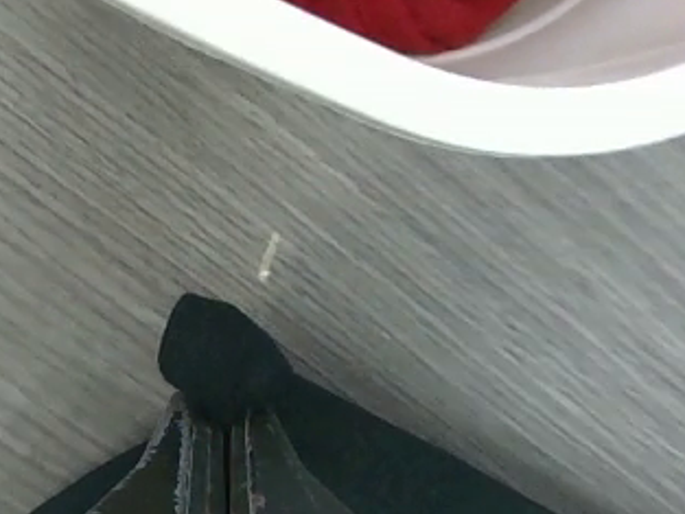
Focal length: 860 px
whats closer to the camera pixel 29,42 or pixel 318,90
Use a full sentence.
In the depth comparison of pixel 29,42 and pixel 318,90, the closer one is pixel 318,90.

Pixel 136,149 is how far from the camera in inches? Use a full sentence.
The scene depth at pixel 136,149 is 7.0 inches.

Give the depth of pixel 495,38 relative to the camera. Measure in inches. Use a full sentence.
Pixel 495,38 is at a depth of 7.0 inches.

